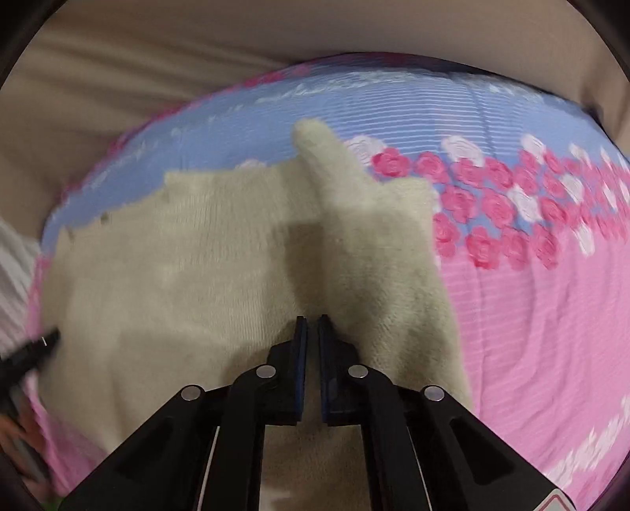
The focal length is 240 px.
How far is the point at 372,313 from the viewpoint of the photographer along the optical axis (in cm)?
10.8

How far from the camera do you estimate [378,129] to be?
7.44 inches

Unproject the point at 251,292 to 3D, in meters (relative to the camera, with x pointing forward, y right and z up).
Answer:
(0.143, -0.037, -0.019)

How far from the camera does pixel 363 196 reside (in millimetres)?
135

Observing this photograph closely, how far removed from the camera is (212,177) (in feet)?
0.608

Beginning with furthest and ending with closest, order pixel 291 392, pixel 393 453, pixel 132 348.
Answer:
1. pixel 132 348
2. pixel 291 392
3. pixel 393 453

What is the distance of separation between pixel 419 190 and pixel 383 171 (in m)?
0.037

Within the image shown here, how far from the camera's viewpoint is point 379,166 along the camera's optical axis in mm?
175

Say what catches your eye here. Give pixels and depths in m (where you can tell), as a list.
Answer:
- sweater (177, 267): 0.161 m
- flowered sheet (531, 295)

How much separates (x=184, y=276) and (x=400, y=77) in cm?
31.2

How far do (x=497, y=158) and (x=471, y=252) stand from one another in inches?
4.00

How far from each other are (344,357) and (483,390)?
0.110m

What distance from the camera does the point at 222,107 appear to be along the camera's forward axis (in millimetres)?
272

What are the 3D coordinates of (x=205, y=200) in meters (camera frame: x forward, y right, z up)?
(0.176, -0.086, 0.048)

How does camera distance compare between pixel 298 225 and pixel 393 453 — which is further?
pixel 298 225

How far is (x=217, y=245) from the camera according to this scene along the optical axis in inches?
6.29

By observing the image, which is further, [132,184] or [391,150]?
[132,184]

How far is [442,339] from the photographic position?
0.093 metres
